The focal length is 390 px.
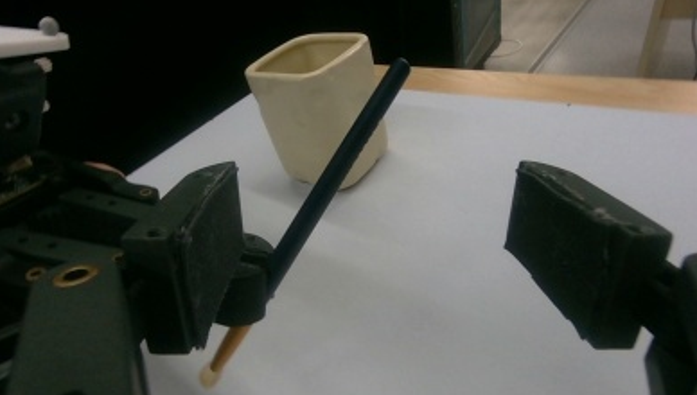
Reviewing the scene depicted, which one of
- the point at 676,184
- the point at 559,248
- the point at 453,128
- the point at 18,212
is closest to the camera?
the point at 559,248

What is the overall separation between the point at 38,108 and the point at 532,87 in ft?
1.460

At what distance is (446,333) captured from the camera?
219mm

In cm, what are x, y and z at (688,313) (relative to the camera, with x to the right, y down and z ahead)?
(5.2, 1.8, 6.0)

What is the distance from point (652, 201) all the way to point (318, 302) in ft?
0.749

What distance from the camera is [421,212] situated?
11.66 inches

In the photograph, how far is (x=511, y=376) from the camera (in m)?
0.194

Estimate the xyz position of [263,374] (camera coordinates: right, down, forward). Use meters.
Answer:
(-0.049, 0.102, 0.224)

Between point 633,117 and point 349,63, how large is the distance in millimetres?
243

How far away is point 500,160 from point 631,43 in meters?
2.071

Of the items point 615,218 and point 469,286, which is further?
point 469,286

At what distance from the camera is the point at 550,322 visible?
0.687 ft

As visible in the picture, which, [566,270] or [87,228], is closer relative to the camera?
[566,270]

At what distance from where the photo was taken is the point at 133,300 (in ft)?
0.227

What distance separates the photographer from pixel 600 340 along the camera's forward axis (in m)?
0.076

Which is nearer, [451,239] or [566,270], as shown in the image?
[566,270]

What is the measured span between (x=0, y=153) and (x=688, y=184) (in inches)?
14.57

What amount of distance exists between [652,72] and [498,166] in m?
1.592

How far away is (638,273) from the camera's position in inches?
2.78

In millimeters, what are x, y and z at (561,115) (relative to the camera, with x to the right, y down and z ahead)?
(190, -73, 348)

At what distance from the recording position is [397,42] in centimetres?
138.0

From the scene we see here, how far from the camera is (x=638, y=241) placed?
0.068 m

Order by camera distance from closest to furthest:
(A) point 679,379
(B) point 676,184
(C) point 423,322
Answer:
(A) point 679,379, (C) point 423,322, (B) point 676,184
